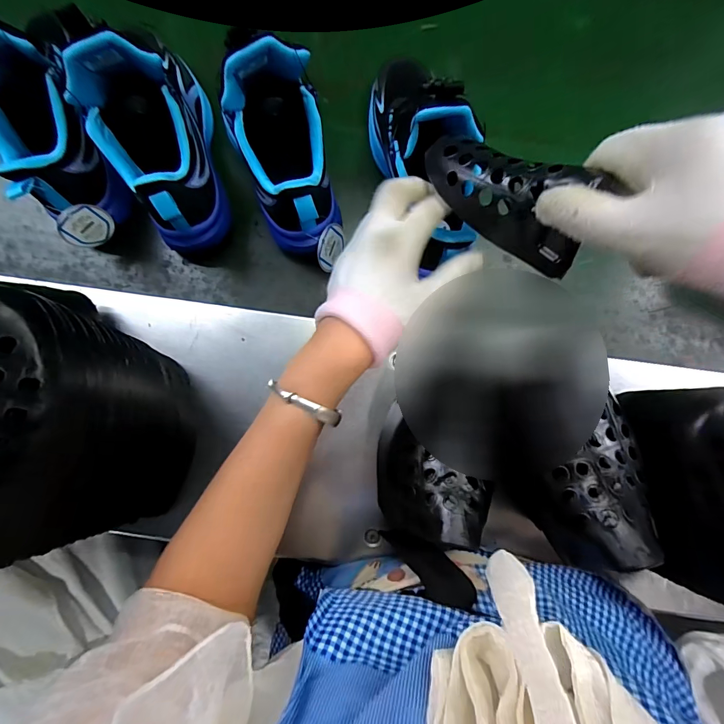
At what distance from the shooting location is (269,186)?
0.353 meters

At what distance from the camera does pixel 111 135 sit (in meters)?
0.356

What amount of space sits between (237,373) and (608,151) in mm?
346

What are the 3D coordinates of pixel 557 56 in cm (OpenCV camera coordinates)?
(23.2, -36.4, 47.1)

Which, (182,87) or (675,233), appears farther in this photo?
(182,87)

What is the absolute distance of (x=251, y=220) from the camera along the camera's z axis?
442 mm

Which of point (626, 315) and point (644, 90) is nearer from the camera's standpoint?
point (626, 315)

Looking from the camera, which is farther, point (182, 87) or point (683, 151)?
point (182, 87)

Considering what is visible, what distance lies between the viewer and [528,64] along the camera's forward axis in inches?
18.62

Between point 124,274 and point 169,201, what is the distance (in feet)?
0.468

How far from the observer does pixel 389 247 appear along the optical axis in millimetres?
263

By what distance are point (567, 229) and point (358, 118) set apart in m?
0.342

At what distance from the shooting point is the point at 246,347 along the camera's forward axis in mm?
407

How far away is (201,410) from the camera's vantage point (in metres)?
0.404

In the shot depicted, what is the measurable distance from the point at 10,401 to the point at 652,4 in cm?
74.0

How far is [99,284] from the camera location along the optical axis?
427mm

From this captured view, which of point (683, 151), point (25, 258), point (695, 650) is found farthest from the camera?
point (25, 258)

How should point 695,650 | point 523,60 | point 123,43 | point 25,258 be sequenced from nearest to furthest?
point 123,43
point 695,650
point 25,258
point 523,60

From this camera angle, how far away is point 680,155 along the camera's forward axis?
0.180 meters

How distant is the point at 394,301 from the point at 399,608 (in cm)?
19.2

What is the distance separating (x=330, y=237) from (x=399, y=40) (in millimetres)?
274

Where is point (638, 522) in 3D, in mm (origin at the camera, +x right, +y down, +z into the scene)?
(174, 101, 250)

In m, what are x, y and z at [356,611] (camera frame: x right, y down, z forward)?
(-0.004, 0.152, 0.242)
